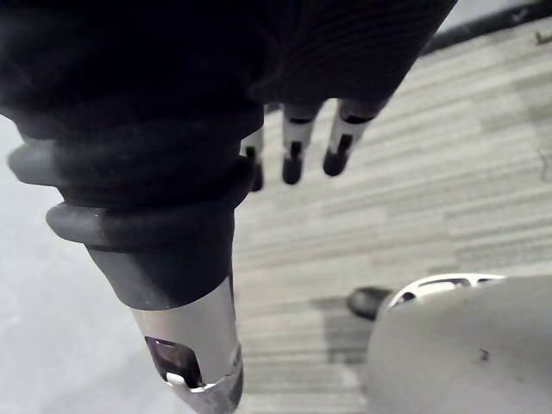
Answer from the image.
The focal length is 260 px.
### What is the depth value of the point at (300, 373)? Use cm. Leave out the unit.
55.5

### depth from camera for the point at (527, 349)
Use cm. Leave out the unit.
11.7

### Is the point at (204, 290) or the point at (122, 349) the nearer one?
point at (204, 290)

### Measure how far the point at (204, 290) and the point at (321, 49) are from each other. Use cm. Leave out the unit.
6.8

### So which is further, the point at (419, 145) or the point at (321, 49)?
point at (419, 145)

